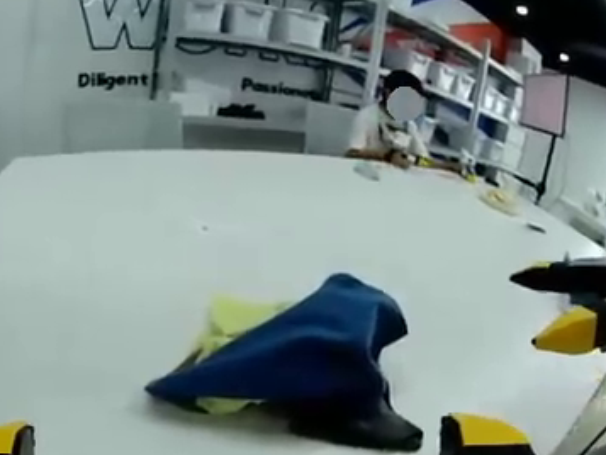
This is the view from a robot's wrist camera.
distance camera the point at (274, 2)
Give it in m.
Depth: 2.627 metres.

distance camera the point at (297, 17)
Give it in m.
Depth: 2.086 metres.

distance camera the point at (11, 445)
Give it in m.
Depth: 0.060 metres.

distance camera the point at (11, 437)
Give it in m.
Depth: 0.063 metres.

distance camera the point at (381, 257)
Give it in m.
Depth: 0.659 metres.

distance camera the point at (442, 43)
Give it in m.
Depth: 3.146 metres.

